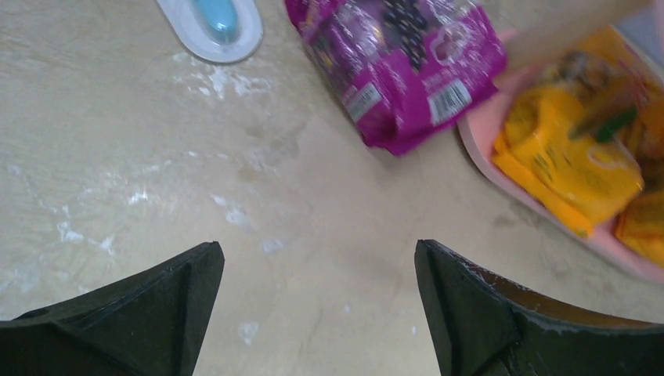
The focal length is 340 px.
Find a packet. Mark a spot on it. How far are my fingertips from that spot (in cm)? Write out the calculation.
Where the fingertips would meet: at (319, 248), depth ≈ 14.8 cm
Packet: at (561, 154), depth ≈ 29.6 cm
Forward = object depth - fingertip depth = 29.6 - 14.8 = 14.8 cm
Right of the fingertips ≈ 20.7 cm
Down from the fingertips ≈ -5.7 cm
Straight-line distance = √(forward² + right² + down²) = √(14.8² + 20.7² + (-5.7)²) = 26.1 cm
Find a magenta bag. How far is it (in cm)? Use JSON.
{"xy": [409, 56], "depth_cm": 25.5}
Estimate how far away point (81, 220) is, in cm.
23.6
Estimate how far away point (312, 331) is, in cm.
28.3
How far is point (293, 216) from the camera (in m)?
0.287
